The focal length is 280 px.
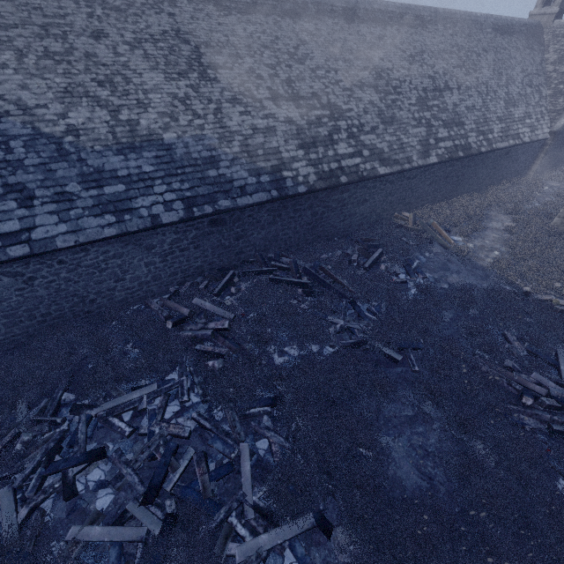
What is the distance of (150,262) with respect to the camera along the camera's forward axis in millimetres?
9055

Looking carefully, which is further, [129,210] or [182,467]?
[129,210]

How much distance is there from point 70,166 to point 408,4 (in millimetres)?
19328

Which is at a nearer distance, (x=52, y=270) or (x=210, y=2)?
(x=52, y=270)

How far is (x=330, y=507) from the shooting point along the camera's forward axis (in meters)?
5.43

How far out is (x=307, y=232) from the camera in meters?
12.0

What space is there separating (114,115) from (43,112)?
1.71m

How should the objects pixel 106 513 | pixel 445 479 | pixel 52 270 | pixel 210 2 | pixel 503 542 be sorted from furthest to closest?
pixel 210 2
pixel 52 270
pixel 445 479
pixel 106 513
pixel 503 542

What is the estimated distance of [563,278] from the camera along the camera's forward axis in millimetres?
10516

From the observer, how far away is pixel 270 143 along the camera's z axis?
34.0 feet

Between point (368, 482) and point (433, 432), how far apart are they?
2150 mm

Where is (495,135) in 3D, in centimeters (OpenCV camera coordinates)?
(1228, -843, 1620)

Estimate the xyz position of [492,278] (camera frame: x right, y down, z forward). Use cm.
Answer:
(836, -16, 1121)

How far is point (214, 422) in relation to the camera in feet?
21.5

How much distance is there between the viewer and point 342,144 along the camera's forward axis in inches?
460

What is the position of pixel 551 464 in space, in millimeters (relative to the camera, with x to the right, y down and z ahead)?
(5549, 3769, 5812)

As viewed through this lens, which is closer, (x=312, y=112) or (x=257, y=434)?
(x=257, y=434)

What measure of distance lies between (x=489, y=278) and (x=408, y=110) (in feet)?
29.2

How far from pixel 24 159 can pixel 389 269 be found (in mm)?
12005

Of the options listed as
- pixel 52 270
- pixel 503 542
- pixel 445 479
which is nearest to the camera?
pixel 503 542

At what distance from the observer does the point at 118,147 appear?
8352 millimetres

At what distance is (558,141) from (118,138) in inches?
1047

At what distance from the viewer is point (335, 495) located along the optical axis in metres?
5.43
